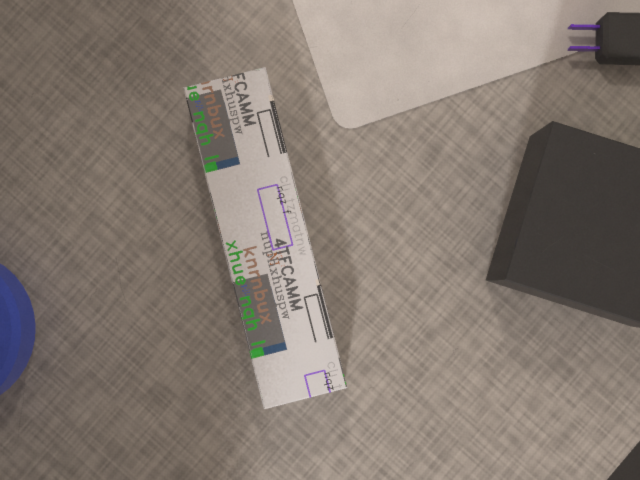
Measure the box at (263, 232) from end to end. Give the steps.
Real span ~ 18.2 cm
Opposite edges: (224, 77), (305, 398)
Span in the image = sqrt((305 - 224)**2 + (398 - 77)**2) = 331 px
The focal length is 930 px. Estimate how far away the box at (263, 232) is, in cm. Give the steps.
Depth = focal length * real span / span in the image = 930 * 18.2 / 331 = 51.1 cm
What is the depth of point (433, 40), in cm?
55.5
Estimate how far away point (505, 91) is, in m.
0.556
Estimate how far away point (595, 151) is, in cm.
50.0
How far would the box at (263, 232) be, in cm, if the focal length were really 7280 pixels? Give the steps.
Depth = focal length * real span / span in the image = 7280 * 18.2 / 331 = 400.3 cm
